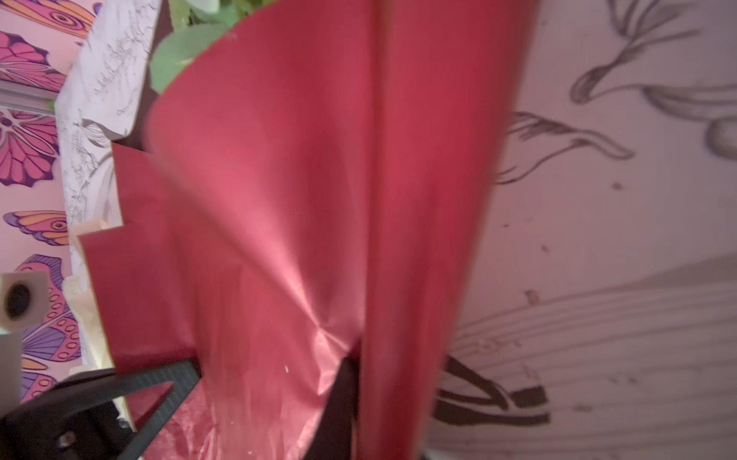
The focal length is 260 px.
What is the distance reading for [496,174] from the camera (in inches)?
2.88

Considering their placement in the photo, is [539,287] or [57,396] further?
[57,396]

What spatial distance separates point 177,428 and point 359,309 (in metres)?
0.16

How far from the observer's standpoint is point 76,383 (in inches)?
5.90

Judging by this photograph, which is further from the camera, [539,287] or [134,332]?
[134,332]

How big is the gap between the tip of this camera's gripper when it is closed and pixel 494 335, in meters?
0.05

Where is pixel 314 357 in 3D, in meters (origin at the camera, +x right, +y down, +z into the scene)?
(-0.020, 0.054, 0.111)

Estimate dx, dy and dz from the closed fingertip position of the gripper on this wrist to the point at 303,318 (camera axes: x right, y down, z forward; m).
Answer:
(-0.024, -0.012, 0.017)

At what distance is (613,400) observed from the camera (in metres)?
0.06

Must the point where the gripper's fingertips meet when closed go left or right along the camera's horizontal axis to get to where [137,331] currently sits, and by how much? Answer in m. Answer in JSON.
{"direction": "left", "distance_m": 0.138}

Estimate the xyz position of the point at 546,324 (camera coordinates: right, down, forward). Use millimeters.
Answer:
(49, 25, 69)

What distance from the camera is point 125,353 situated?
0.16 metres

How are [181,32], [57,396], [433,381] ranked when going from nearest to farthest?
[433,381] < [181,32] < [57,396]

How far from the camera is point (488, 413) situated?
78 millimetres

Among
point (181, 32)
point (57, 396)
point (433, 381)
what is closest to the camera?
point (433, 381)

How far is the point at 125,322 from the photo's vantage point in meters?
0.16

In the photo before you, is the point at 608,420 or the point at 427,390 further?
the point at 427,390

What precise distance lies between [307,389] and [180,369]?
0.10m

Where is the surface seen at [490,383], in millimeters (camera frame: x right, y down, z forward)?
(39, 45, 77)

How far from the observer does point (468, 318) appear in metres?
0.08

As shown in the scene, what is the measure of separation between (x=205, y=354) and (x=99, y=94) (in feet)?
1.02

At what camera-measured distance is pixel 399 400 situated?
8.7 centimetres

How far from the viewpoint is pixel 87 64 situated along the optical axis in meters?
0.30

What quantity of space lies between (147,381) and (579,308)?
0.22 metres

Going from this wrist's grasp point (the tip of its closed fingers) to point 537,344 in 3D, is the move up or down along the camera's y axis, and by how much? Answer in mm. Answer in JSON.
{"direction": "up", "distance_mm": 20}

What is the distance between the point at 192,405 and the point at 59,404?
0.06 meters

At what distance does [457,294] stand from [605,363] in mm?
36
